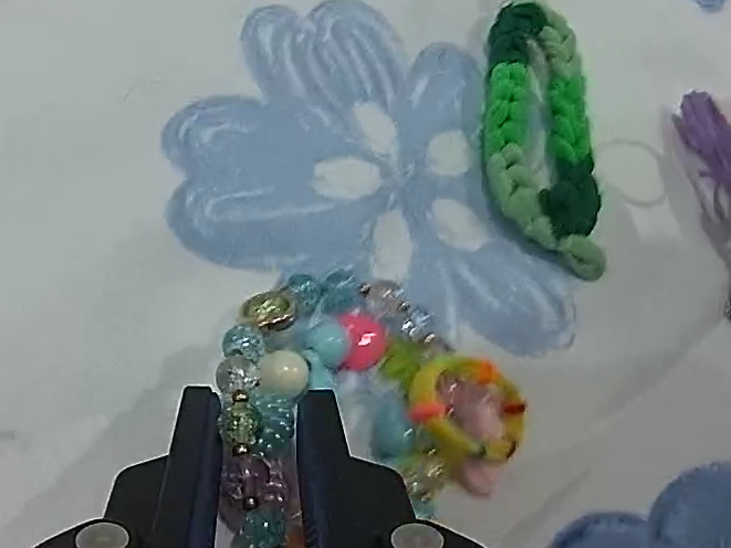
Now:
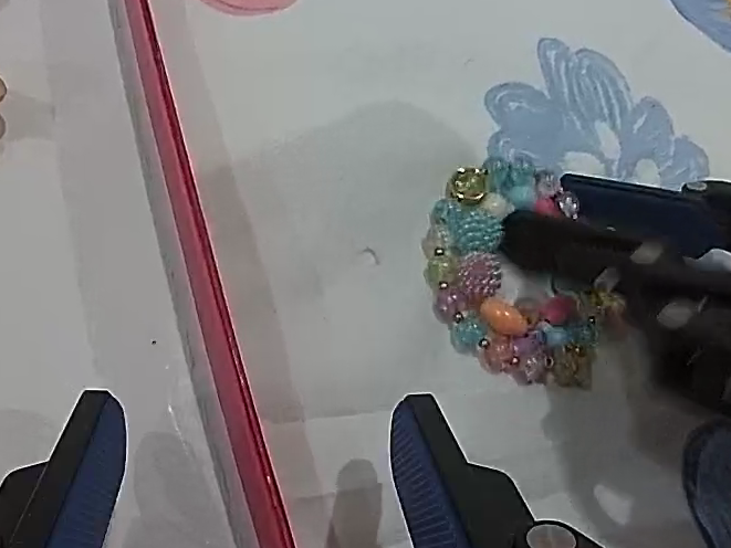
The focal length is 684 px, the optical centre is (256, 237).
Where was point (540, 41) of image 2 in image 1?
[249, 18]
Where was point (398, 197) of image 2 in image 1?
[41, 342]
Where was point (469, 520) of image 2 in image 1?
on the gripper
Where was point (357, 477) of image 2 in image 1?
out of view
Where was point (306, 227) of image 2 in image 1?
out of view
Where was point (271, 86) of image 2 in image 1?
out of view
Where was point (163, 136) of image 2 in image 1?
out of view
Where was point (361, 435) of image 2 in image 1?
out of view
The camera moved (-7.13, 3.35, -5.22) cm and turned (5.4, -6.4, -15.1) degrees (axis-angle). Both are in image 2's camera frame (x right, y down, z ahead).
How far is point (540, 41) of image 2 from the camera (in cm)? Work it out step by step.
Same point in image 1: (249, 18)
Lens distortion: too large to triangulate
Depth by eye ≈ 22.5 cm
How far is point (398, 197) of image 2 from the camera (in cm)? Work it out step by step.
Same point in image 1: (41, 342)
Lens distortion: too large to triangulate
Depth by eye ≈ 18.1 cm
